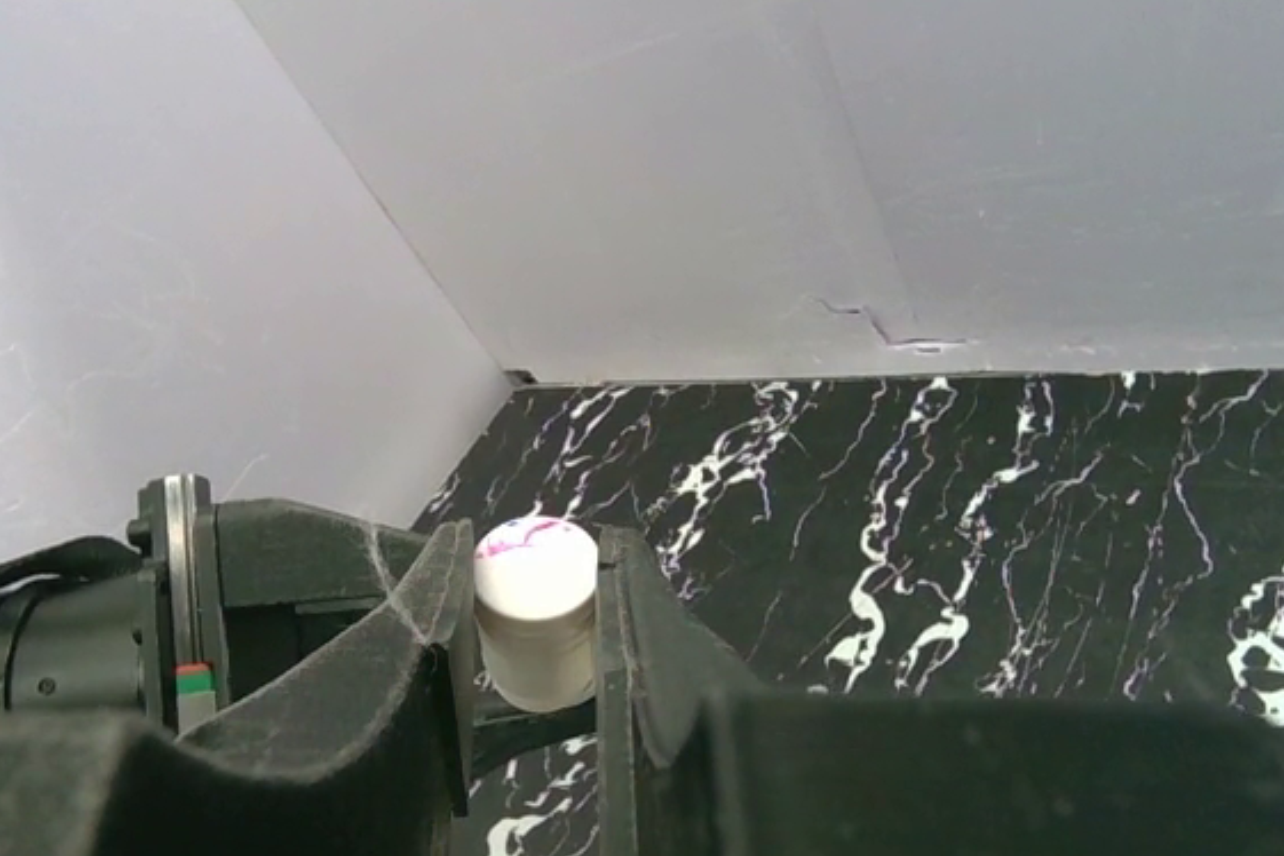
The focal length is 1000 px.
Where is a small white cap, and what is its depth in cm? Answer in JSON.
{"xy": [534, 561], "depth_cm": 13.2}
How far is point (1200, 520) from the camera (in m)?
0.44
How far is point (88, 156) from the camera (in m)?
0.64
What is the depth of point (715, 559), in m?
0.58
